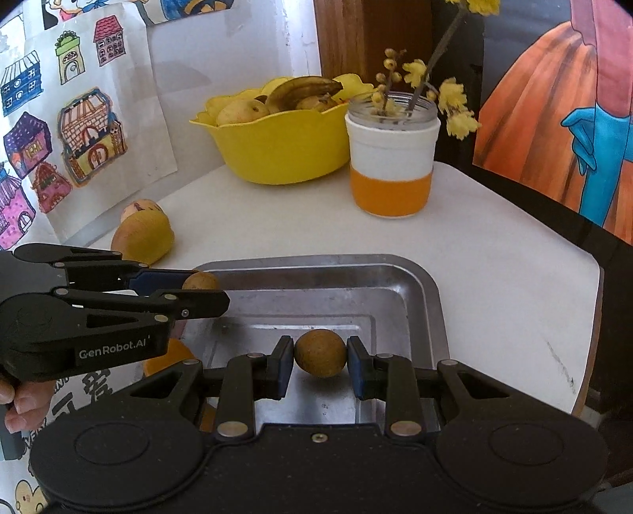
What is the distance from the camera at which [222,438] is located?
52mm

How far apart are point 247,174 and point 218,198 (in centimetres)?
4.9

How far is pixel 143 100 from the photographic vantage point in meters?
0.259

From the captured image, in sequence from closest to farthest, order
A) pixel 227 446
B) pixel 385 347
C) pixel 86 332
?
pixel 227 446, pixel 86 332, pixel 385 347

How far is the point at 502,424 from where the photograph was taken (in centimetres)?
5.1

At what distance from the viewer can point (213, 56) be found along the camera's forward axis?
0.957ft

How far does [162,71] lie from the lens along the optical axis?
25.7 centimetres

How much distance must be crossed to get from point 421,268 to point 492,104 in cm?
42.0

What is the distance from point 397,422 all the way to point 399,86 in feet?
1.508

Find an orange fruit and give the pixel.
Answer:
(166,356)

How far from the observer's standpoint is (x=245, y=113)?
0.824ft

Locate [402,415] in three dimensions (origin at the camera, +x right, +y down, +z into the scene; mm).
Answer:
(19, 33, 62)

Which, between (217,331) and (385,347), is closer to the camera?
(385,347)

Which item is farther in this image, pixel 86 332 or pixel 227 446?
pixel 86 332

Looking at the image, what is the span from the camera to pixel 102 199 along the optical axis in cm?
27.7

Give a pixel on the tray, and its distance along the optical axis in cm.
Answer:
(419, 276), 19.1 cm

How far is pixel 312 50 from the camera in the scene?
0.343m

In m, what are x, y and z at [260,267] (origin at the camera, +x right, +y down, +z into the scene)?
(-0.044, -0.004, 0.219)

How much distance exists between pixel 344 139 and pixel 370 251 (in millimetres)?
124
